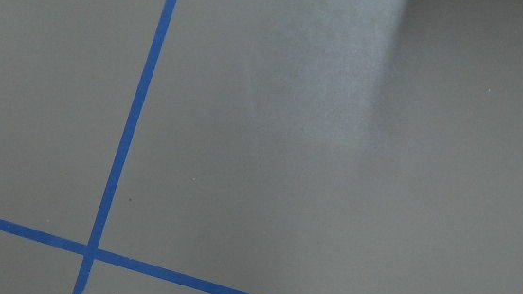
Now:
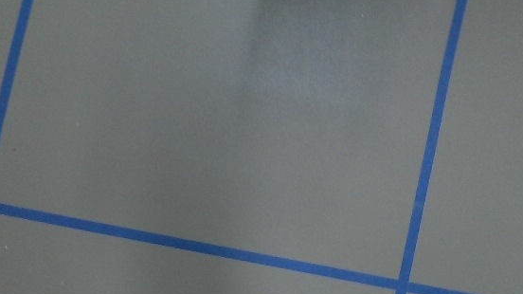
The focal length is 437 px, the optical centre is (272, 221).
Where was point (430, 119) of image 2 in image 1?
out of view
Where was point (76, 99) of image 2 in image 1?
[194, 155]
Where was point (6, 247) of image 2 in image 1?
out of view
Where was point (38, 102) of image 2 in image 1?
[157, 156]
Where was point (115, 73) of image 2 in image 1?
[235, 133]
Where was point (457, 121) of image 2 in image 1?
out of view
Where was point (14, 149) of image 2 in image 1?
[129, 200]
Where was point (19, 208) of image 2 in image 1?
[128, 258]
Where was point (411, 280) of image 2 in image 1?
out of view
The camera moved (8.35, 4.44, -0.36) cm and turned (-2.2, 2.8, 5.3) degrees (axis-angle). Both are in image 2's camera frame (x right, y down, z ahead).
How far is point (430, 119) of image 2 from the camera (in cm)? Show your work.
In image 1: out of view, so can't triangulate
Depth ≈ 41.4 cm
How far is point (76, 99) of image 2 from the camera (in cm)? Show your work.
In image 1: (194, 155)
Lens distortion: small
Corrected for the turn = (194, 155) rotated by (2.2, -2.8, -5.3) degrees = (165, 146)
Shift in x = 165 − 76 = 89 px
Pixels from centre = 165 − 272 = -107 px
Depth = (focal length × move right − pixels from centre × move ahead) / shift = (437 × 8.35 − (-107) × (-0.36)) / 89 = (3648.95 − 38.52) / 89 = 3610.43 / 89 = 40.6 cm
